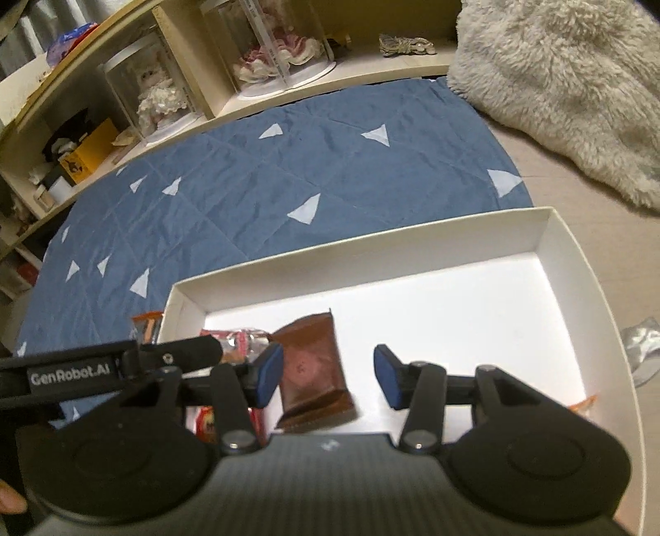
Give me the depth of the white box at (413, 243). Roughly is fine. Use a full sentence.
Looking through the camera, the white box at (413, 243) is about 0.22 metres away.

Which one is closer to the lens, the spot at pixel (417, 245) or the spot at pixel (120, 206), in this image? Use a full sentence.
When the spot at pixel (417, 245) and the spot at pixel (120, 206) are compared by distance to the camera, the closer is the spot at pixel (417, 245).

Does the spot at pixel (324, 144) sit beyond the 0.53 metres mark from the camera? Return a boolean.
False

Not the pixel distance, the real one: how far is the spot at pixel (279, 491) from the spot at pixel (83, 374)? Roughly is fine. Use a full sentence.
The estimated distance from the spot at pixel (83, 374) to the spot at pixel (279, 491) is 0.10 metres.

Verify: the spot at pixel (83, 374) has smaller depth from the camera than the spot at pixel (385, 295). Return a boolean.
True

Is the spot at pixel (293, 260) more than 0.1 metres from where the picture was taken? Return a boolean.
True

Find the depth of the spot at pixel (279, 491). Roughly is fine. Use a full sentence.
Relative to the camera, the spot at pixel (279, 491) sits at a depth of 0.04 metres.

